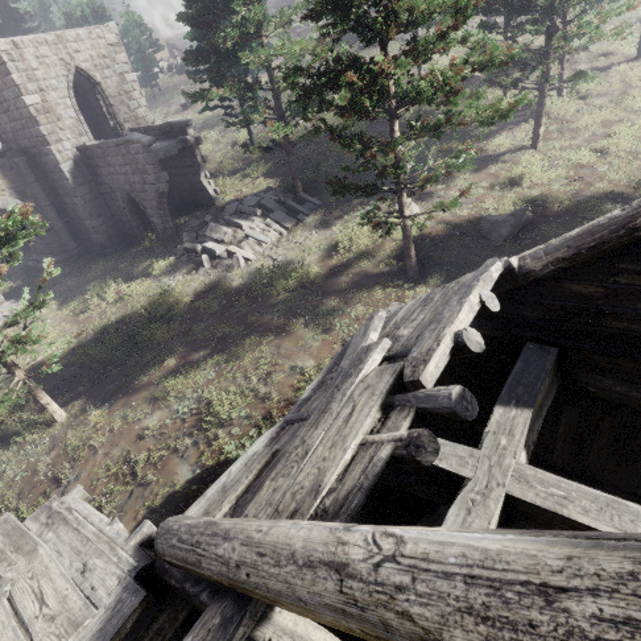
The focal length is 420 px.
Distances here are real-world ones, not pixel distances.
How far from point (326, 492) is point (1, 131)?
92.5 feet

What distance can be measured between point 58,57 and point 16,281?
11.9 metres

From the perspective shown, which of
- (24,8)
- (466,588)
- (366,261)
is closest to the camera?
(466,588)

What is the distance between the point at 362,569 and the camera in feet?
5.52

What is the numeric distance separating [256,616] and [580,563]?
8.32 ft

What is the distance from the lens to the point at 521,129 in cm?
2089

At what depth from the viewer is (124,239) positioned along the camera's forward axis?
24.3 meters

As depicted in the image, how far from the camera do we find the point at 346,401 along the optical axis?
4314 mm

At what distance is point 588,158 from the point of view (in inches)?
679

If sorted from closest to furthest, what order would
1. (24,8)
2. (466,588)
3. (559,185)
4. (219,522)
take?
(466,588)
(219,522)
(559,185)
(24,8)

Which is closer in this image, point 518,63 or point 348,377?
point 348,377

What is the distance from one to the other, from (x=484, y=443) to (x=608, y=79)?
26.5 meters

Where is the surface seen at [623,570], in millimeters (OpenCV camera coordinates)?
(741, 613, 985)

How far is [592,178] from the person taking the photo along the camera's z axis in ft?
52.3

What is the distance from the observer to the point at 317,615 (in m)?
1.95

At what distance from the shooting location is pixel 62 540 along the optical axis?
495 centimetres

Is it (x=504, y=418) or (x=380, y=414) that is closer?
(x=380, y=414)

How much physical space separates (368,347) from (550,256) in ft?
7.98

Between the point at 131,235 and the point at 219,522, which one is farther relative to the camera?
the point at 131,235

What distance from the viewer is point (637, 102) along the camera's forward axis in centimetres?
1959

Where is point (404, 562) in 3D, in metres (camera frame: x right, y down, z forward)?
(0.32, 0.91, 1.53)

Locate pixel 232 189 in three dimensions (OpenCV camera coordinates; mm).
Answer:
(-4829, -7181, 23880)

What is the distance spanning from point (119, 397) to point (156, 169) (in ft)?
35.4
